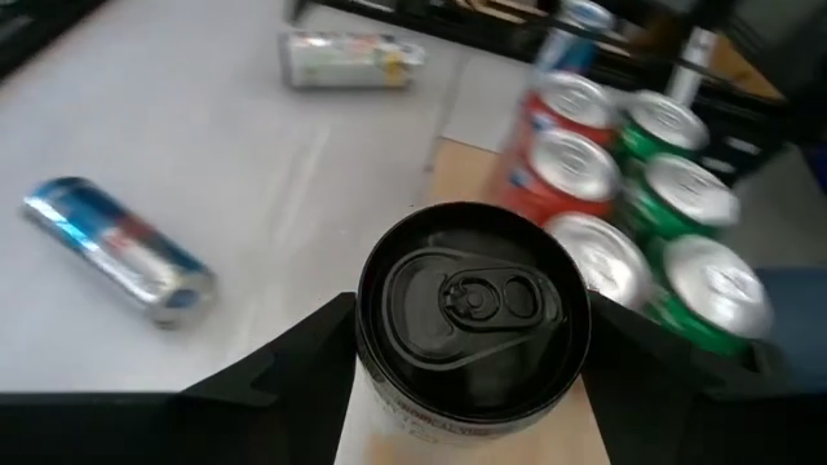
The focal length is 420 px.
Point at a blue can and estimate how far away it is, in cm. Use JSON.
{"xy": [566, 51], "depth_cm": 45.7}
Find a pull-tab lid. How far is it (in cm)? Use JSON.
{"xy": [472, 302], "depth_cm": 9.2}
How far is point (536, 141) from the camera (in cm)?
25.4
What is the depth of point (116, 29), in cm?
48.7
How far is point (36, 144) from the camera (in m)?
0.380
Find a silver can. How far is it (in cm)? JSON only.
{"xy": [607, 256], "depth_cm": 21.5}
